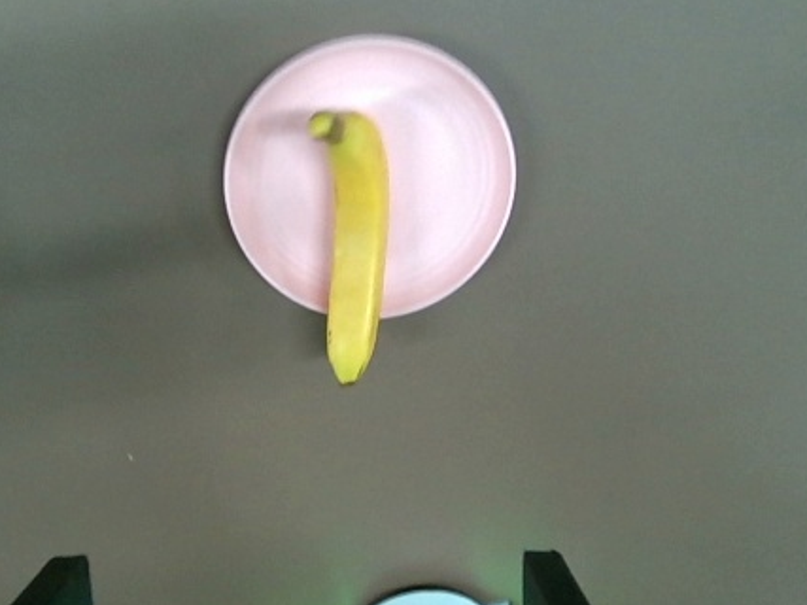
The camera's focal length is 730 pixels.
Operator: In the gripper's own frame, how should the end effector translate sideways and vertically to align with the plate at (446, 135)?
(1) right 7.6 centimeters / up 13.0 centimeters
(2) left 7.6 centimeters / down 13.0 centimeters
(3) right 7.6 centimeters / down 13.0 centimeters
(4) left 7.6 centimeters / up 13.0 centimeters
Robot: (1) right 7.6 centimeters / up 13.0 centimeters
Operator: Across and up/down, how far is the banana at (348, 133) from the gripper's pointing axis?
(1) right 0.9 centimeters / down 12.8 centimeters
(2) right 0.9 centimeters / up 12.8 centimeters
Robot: (2) right 0.9 centimeters / up 12.8 centimeters
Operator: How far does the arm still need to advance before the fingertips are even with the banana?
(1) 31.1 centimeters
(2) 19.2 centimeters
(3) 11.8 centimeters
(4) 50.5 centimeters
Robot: (1) 31.1 centimeters
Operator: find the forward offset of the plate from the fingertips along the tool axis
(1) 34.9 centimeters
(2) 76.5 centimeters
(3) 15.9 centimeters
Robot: (1) 34.9 centimeters
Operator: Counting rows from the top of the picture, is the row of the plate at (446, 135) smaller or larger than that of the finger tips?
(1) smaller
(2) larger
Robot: (1) smaller
